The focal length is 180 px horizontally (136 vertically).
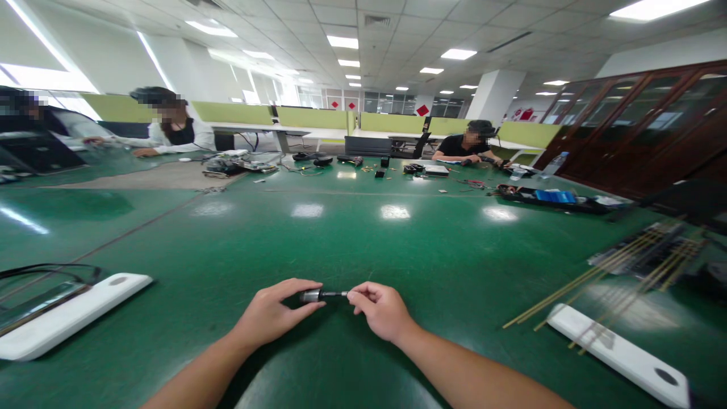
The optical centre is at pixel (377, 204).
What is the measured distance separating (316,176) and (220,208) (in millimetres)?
503

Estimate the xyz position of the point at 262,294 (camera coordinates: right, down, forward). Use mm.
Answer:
(-177, 183, 271)

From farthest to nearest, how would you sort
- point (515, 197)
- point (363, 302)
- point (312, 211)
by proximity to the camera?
point (515, 197) > point (312, 211) > point (363, 302)

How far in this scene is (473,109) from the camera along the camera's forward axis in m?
5.639

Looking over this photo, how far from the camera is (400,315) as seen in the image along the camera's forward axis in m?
0.278

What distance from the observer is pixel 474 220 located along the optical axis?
0.670 meters

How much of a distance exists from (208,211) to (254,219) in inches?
7.66

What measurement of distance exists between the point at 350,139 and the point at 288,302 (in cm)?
156.1

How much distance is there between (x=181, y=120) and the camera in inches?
51.75

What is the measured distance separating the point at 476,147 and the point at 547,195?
964 mm

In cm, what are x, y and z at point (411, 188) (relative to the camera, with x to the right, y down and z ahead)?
(18.0, -11.5, 92.2)

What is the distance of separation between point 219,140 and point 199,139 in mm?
452

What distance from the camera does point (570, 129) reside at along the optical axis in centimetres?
358.6

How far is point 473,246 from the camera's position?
53.2 cm

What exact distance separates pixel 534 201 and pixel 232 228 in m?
1.239

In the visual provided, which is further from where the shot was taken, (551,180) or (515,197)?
(551,180)

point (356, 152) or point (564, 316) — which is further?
point (356, 152)

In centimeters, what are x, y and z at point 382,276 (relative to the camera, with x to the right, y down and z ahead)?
(1.3, 22.3, 41.6)

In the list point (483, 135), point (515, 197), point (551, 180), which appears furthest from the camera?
point (483, 135)

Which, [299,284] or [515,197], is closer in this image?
[299,284]

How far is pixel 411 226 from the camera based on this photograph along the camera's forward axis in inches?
23.82

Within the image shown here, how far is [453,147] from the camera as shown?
5.389 feet

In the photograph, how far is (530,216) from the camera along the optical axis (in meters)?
0.729
